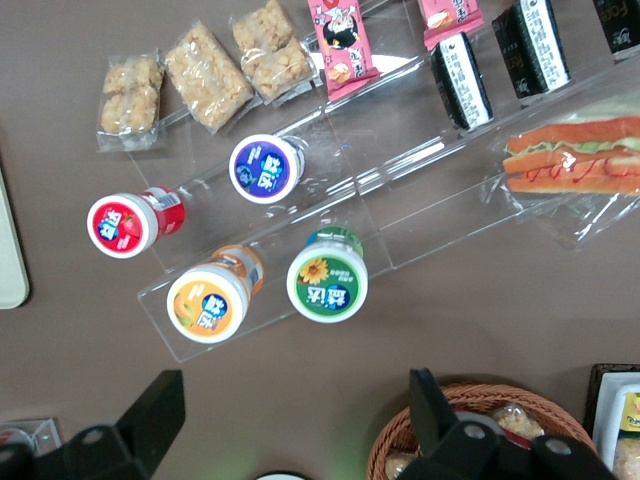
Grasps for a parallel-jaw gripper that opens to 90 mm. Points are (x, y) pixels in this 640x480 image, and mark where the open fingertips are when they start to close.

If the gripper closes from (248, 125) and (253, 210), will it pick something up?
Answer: Yes

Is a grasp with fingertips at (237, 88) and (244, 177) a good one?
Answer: No

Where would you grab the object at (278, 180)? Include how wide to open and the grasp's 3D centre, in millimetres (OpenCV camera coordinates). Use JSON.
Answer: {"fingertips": [[254, 120], [271, 215]], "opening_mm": 82, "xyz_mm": [-53, -62, 334]}

